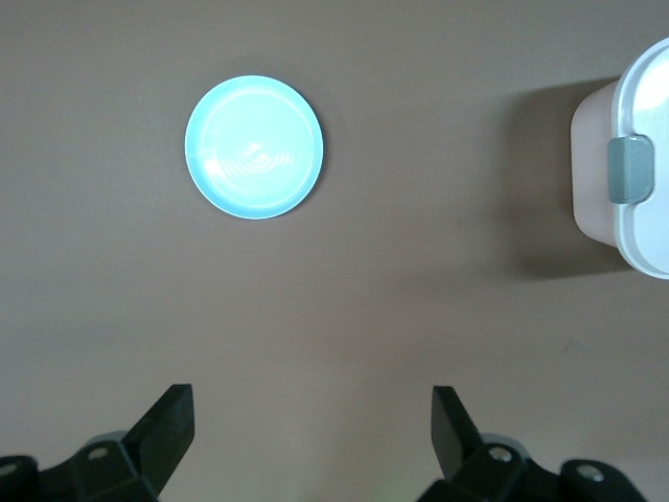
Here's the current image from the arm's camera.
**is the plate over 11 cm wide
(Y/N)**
Y

